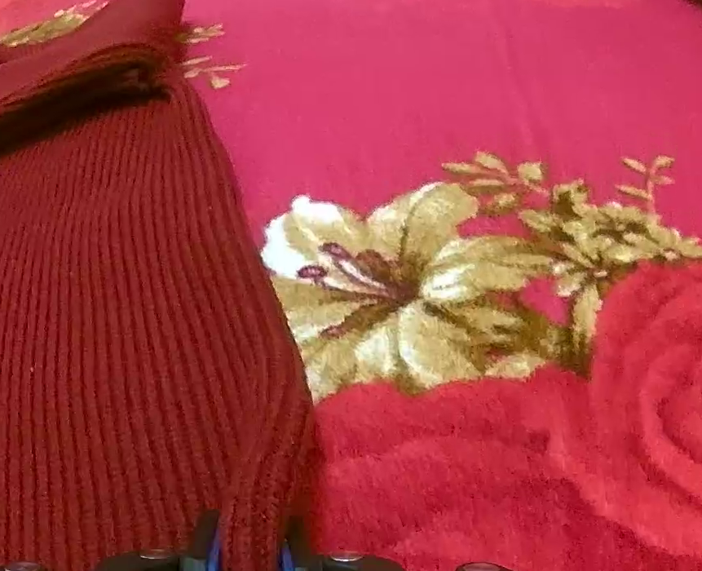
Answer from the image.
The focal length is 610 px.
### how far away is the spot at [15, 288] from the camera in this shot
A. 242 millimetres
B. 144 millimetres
A. 242 millimetres

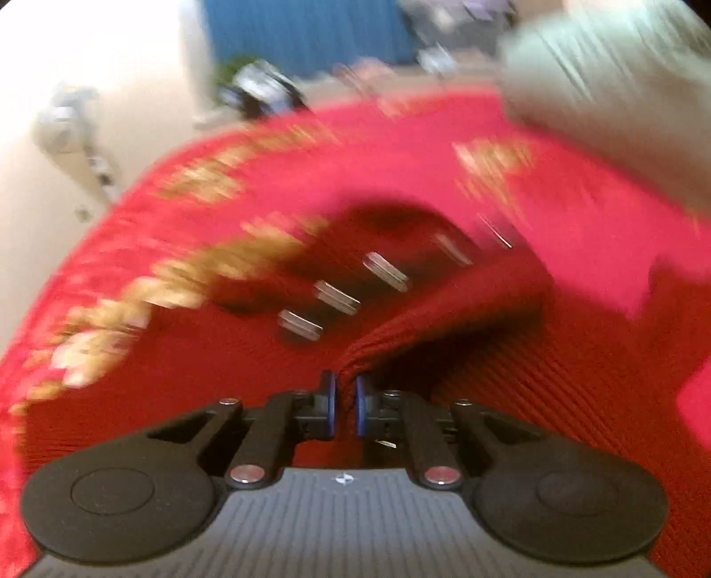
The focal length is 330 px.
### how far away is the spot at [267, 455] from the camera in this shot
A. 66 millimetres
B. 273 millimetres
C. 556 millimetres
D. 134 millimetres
A. 66 millimetres

